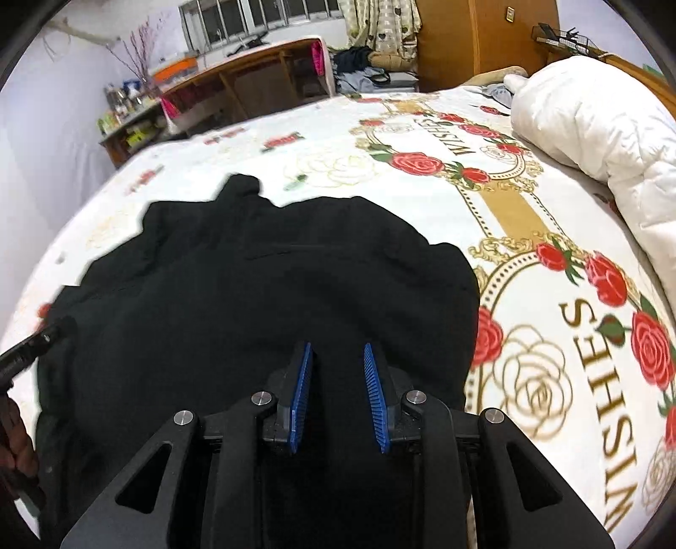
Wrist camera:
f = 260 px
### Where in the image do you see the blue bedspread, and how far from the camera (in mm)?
I don't see the blue bedspread anywhere in the frame.

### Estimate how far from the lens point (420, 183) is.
342 mm

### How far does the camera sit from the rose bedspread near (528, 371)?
161 mm

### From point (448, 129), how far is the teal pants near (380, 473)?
I'd need a view that shows the teal pants, and this one doesn't.

